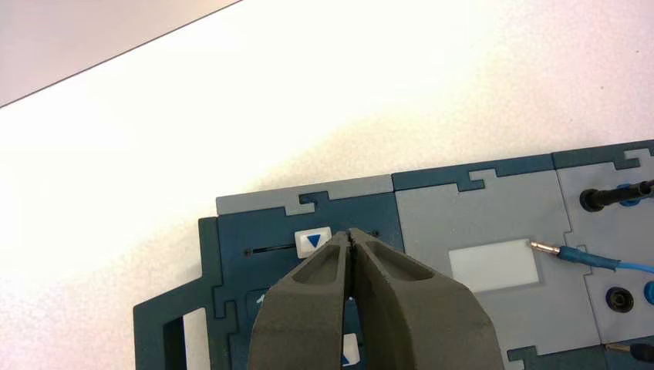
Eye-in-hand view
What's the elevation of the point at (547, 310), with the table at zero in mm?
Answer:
86 mm
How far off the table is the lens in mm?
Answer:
270 mm
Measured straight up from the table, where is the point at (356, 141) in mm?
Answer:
0 mm
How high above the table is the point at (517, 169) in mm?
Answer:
86 mm
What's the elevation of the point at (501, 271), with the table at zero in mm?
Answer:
86 mm
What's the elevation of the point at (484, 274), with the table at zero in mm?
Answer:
86 mm
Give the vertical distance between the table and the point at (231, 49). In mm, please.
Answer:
0 mm
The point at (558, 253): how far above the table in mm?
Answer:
91 mm
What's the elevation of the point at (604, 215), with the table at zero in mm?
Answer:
87 mm
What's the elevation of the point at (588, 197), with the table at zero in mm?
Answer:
90 mm
